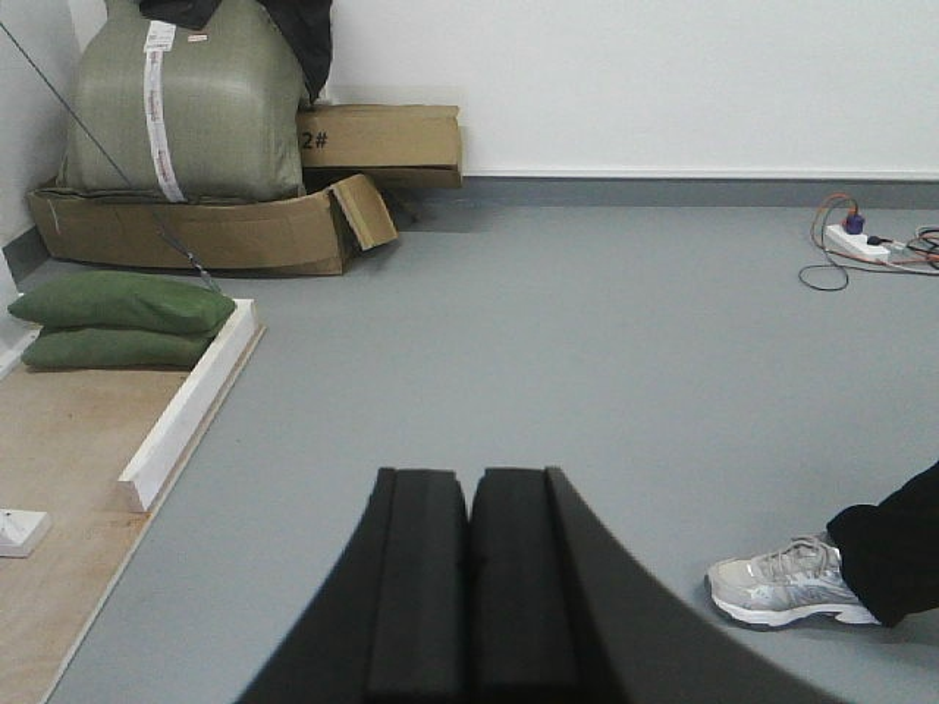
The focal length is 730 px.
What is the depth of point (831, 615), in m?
1.123
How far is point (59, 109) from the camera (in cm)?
227.7
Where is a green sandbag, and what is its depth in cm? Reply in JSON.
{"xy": [103, 299], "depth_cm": 165.9}
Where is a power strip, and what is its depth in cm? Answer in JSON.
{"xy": [856, 245], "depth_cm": 219.1}
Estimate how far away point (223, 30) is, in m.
1.986
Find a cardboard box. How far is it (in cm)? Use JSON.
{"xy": [311, 233], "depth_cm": 204.9}
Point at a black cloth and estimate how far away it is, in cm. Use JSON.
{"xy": [888, 541], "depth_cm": 103.6}
